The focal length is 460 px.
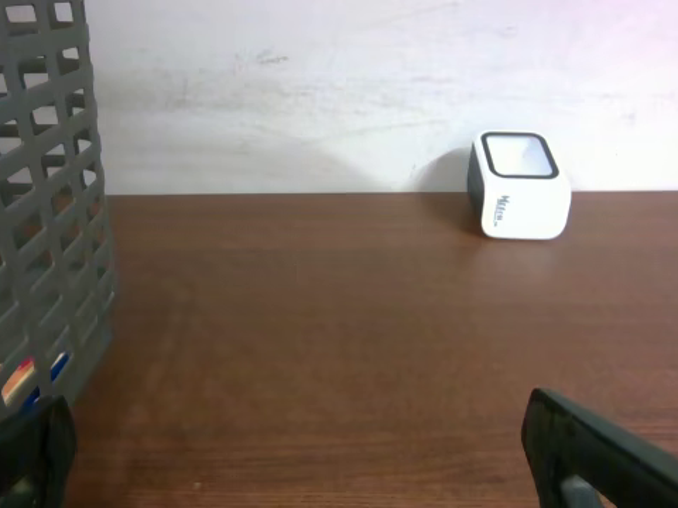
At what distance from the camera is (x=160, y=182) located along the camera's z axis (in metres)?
0.62

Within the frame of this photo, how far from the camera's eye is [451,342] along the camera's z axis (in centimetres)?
37.7

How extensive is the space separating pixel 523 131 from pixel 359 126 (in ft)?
0.65

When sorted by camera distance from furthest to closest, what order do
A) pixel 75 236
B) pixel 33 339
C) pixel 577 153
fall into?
pixel 577 153 > pixel 75 236 > pixel 33 339

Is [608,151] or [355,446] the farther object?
[608,151]

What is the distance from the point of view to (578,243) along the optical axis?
1.733 feet

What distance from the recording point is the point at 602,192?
0.66 metres

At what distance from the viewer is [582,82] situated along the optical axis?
1.924 feet

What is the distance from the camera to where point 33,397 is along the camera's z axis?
24.2cm

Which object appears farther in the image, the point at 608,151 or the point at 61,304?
the point at 608,151

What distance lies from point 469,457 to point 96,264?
0.28m

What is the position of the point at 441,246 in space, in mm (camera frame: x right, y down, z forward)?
(111, -8, 514)

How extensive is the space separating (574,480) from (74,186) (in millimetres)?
280

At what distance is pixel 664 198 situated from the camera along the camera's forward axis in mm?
645

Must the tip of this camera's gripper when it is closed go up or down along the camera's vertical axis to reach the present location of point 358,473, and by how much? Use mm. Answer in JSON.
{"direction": "down", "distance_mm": 96}

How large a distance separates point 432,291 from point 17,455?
391 millimetres

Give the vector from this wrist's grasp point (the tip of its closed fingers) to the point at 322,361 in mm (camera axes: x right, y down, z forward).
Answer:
(-4, 49, 256)

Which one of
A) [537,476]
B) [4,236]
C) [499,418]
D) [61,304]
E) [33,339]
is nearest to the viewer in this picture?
[537,476]

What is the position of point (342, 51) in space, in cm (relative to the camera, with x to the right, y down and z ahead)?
(0.3, -24.3, 55.1)

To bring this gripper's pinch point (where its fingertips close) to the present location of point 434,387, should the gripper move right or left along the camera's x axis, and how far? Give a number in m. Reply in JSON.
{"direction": "right", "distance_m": 0.076}

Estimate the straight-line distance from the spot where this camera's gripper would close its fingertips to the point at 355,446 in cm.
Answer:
21.2

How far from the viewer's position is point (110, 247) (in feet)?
1.08

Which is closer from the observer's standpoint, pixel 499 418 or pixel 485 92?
pixel 499 418

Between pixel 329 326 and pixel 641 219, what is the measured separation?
43.8 centimetres

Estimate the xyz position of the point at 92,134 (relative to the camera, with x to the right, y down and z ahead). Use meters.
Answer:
(-0.158, -0.077, 0.282)

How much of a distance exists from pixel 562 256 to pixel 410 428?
11.71 inches

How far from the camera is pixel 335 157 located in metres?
0.62
